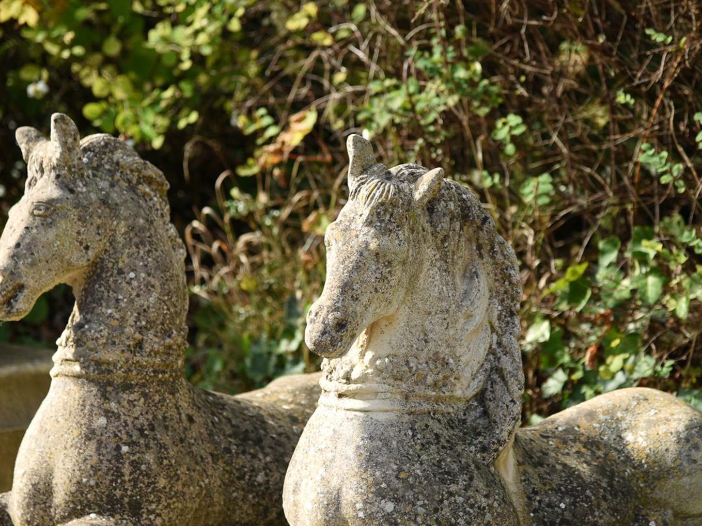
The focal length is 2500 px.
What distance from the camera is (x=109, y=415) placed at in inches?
245

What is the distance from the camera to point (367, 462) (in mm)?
5183

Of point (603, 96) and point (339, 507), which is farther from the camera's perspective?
point (603, 96)

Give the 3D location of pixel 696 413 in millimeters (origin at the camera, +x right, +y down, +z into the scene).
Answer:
(885, 386, 6398)

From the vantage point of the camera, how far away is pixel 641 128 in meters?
8.72

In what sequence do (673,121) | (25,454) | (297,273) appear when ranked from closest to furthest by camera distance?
(25,454) < (673,121) < (297,273)

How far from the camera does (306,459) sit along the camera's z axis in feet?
17.7

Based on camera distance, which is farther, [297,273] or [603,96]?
[297,273]

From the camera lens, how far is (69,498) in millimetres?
6145

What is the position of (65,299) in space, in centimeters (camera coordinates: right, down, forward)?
(-150, 19, 1315)

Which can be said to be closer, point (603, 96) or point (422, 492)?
point (422, 492)

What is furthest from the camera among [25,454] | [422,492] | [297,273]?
[297,273]

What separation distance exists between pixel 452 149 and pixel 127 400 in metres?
3.77

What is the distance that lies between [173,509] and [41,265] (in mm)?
734

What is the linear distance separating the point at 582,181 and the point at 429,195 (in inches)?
161

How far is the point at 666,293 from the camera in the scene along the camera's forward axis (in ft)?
27.5

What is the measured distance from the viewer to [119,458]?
20.3 ft

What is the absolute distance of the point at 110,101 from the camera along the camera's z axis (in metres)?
11.6

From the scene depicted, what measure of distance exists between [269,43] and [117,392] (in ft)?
16.9

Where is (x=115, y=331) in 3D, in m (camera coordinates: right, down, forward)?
(-0.59, 0.17, 6.29)

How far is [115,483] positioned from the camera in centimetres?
617

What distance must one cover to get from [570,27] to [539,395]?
4.40 feet

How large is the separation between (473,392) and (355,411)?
0.34m
